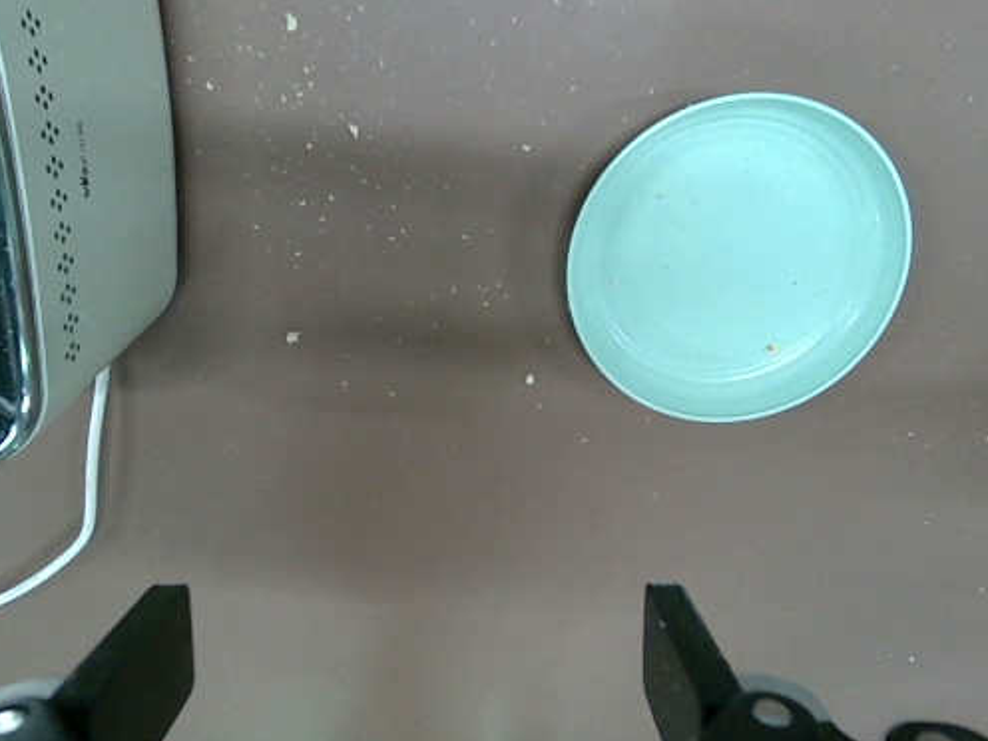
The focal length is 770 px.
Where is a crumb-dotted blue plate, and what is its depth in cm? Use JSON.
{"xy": [743, 242], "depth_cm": 46.1}
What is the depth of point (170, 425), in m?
0.506
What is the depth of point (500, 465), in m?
0.520
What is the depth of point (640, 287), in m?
0.469
